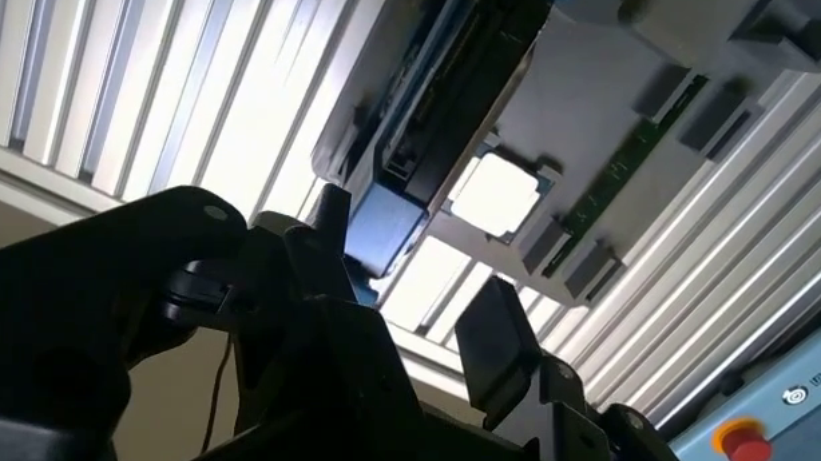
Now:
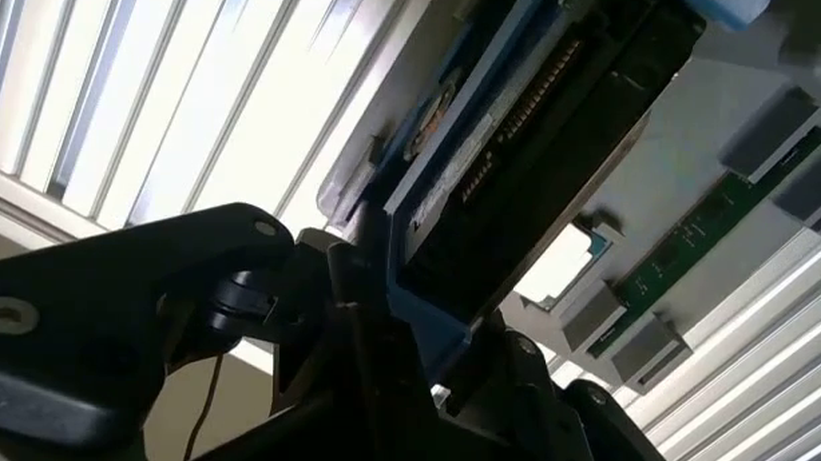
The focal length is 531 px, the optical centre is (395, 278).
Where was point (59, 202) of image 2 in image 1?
[88, 185]
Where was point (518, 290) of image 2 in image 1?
[479, 226]
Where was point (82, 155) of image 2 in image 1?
[106, 143]
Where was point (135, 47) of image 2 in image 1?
[147, 48]
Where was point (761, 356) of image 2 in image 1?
[688, 269]
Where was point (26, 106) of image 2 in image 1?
[56, 104]
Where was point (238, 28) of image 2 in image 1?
[232, 26]
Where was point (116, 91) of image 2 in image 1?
[133, 86]
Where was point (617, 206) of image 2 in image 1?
[556, 152]
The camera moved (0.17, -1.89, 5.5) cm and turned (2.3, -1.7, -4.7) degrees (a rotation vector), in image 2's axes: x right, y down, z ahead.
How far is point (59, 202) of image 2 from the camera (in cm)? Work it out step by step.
In image 1: (88, 185)
Lens distortion: small
Corrected for the turn = (88, 185) rotated by (-2.3, 1.7, 4.7) degrees = (118, 185)
Shift in x = 118 − 59 = 59 px
Pixels from centre = 118 − 395 = -277 px
Depth = (focal length × move right − pixels from centre × move ahead) / shift = (531 × 0.17 − (-277) × 5.5) / 59 = (90.27 − (-1523.5)) / 59 = 1613.77 / 59 = 27.4 cm
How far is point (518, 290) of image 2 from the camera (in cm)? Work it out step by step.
In image 1: (479, 226)
Lens distortion: small
Corrected for the turn = (479, 226) rotated by (-2.3, 1.7, 4.7) degrees = (498, 255)
Shift in y = 255 − 290 = -35 px
Pixels from centre = 255 − 278 = -23 px
Depth = (focal length × move down − pixels from centre × move ahead) / shift = (531 × (-1.89) − (-23) × 5.5) / (-35) = (-1003.59 − (-126.5)) / (-35) = -877.09 / (-35) = 25.1 cm
